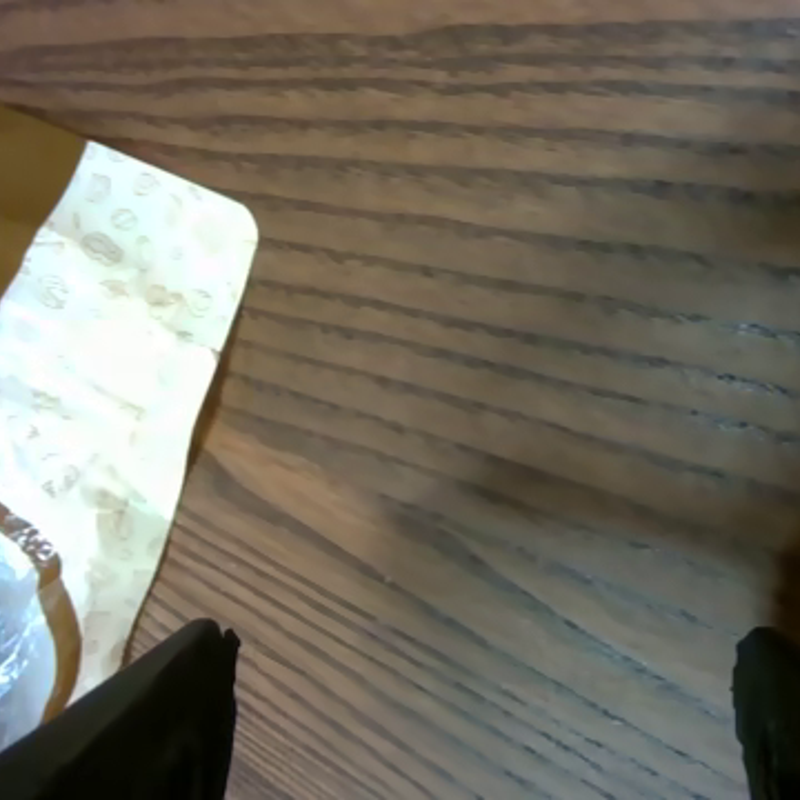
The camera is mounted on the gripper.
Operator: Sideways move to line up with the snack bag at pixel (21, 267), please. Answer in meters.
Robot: Best guess: 0.094 m left.
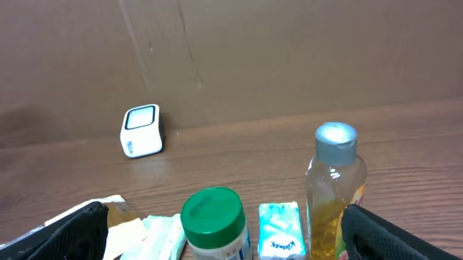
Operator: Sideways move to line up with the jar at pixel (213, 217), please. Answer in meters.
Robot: Best guess: 0.017 m left.
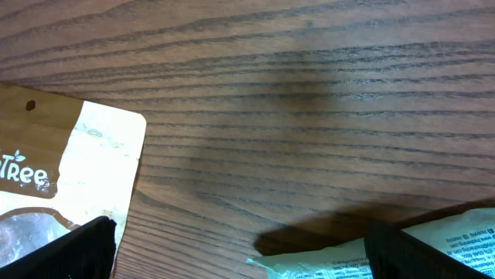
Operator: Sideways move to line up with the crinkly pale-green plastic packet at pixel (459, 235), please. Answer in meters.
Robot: Best guess: 0.089 m right.
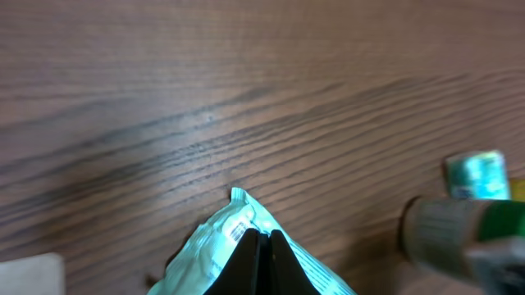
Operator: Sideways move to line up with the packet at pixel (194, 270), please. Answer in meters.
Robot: Best guess: 0.037 m left.
